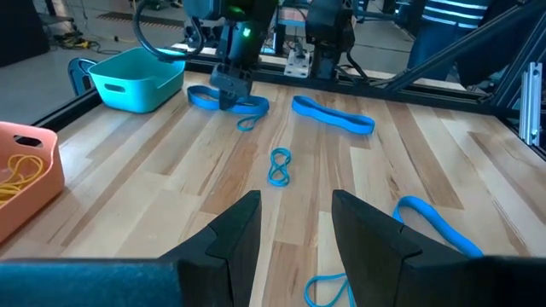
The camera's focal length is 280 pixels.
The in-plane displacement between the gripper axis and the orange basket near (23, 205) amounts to 23.4 cm to the left and 6.9 cm down.
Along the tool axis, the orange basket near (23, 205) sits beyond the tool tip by 11.6 cm.
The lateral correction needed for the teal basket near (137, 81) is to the left.
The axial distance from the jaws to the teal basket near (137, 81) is 31.0 cm.
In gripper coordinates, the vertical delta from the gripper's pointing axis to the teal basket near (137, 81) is 2.1 cm up.
